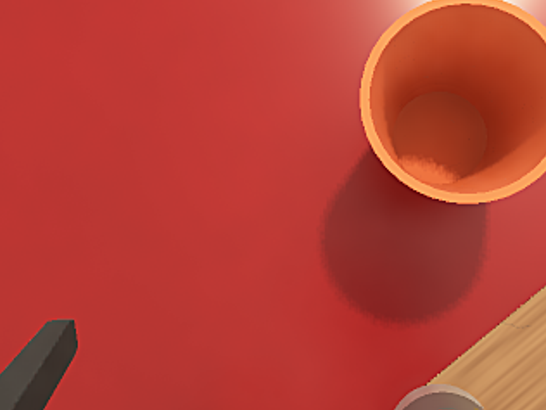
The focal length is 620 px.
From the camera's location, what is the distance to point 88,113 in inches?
11.71

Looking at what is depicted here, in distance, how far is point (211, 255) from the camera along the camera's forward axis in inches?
11.21

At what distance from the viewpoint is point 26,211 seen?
29.9cm

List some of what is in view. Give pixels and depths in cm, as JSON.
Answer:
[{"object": "cup", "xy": [467, 99], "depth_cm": 26.6}]

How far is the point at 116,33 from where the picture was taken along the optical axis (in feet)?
0.976

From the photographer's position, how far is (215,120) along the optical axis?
28.8cm

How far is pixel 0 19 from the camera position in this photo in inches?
12.09

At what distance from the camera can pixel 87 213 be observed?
0.967 feet

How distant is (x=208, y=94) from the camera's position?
0.289 metres
